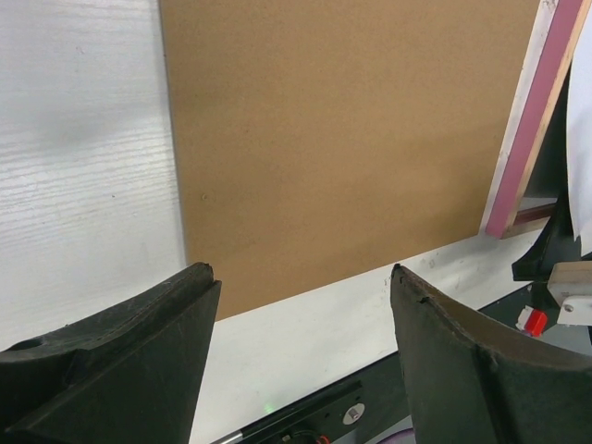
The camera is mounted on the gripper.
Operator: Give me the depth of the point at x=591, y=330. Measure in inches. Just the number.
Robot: 13.2
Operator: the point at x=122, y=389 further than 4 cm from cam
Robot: Yes
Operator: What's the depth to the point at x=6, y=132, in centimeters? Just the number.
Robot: 18.7
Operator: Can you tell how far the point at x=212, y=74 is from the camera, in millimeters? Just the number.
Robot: 219
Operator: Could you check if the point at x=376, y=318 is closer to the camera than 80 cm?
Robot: Yes
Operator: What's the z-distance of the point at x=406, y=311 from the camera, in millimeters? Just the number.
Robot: 119
